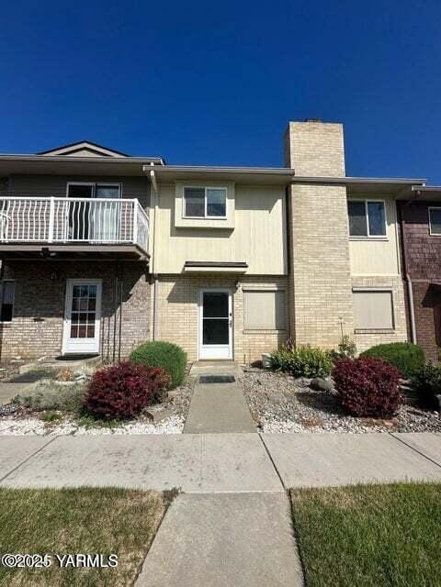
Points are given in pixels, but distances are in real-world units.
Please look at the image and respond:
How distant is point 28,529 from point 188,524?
1285 millimetres

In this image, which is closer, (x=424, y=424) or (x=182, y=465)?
(x=182, y=465)

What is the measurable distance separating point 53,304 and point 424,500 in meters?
10.1

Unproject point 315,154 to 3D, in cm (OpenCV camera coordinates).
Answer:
(332, -486, 1012)

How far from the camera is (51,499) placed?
274 cm

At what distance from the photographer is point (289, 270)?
9961 millimetres

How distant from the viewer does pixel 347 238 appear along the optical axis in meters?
9.85

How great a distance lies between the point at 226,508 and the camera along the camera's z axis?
8.74 feet

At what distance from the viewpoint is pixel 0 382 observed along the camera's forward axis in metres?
7.18

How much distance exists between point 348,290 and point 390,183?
396 centimetres

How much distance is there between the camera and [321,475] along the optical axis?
3.23m

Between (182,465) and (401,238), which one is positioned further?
(401,238)

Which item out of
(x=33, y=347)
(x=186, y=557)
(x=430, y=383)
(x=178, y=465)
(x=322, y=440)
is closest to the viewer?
(x=186, y=557)

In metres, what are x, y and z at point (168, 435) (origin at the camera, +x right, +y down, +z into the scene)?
(-0.78, 2.14, 4.36)

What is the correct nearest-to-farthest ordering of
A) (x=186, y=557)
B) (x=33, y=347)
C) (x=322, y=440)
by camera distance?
1. (x=186, y=557)
2. (x=322, y=440)
3. (x=33, y=347)

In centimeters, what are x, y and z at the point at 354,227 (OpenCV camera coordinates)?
(481, -240, 1045)

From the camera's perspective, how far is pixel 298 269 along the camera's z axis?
378 inches

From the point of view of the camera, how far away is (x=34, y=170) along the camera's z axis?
9539 millimetres

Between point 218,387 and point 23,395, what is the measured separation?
3.94m

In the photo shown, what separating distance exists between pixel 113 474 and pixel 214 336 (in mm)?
6696

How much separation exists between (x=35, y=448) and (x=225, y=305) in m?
6.82

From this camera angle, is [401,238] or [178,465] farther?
[401,238]

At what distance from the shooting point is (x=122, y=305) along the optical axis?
31.1 feet
